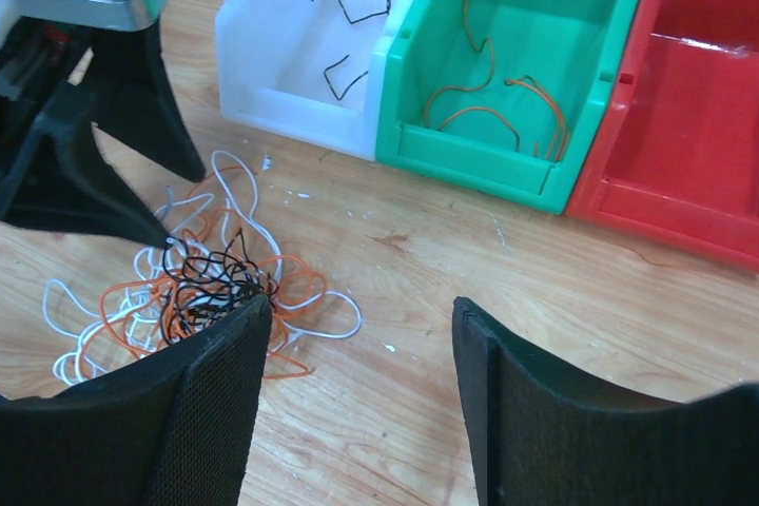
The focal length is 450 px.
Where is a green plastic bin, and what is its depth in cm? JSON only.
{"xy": [560, 39], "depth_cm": 33.3}
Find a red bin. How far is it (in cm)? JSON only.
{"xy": [705, 176], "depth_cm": 28.5}
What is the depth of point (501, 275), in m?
0.286
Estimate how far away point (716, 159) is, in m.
0.287
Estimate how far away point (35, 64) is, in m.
0.162
